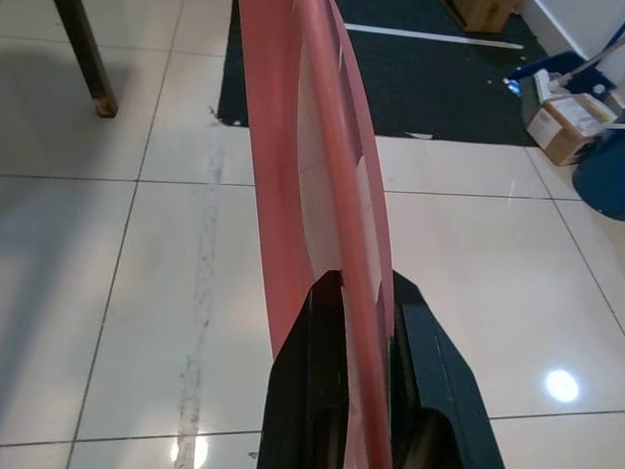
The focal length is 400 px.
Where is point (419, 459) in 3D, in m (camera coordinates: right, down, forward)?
(0.018, 0.037, 0.067)

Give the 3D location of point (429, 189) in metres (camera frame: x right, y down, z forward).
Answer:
(0.299, -0.115, 1.028)

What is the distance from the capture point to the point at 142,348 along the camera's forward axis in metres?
0.72

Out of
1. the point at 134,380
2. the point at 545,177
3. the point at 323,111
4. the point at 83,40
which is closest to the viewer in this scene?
the point at 323,111

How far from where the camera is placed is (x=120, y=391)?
0.67 meters

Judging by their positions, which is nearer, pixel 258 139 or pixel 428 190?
pixel 258 139

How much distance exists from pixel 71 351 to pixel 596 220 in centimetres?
123.6

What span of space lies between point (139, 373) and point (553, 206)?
1047 millimetres

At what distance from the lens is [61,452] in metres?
0.61

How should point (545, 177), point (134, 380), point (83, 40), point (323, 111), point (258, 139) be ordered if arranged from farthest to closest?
point (545, 177) → point (83, 40) → point (134, 380) → point (258, 139) → point (323, 111)

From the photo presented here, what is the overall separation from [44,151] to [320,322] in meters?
1.07

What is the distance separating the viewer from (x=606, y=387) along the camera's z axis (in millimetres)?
799

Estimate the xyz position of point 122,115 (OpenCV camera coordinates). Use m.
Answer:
(-0.484, -0.303, 1.026)

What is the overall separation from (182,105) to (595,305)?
1115mm

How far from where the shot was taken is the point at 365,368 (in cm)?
6.9

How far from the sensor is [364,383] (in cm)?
6.9

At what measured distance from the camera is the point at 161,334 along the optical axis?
73.5cm

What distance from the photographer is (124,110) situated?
1.04 meters

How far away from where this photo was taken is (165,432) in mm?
644

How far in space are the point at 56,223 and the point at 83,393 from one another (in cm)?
37.3

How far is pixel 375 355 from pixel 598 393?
95.0cm

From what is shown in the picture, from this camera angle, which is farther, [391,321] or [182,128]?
[182,128]

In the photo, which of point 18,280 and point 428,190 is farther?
point 428,190
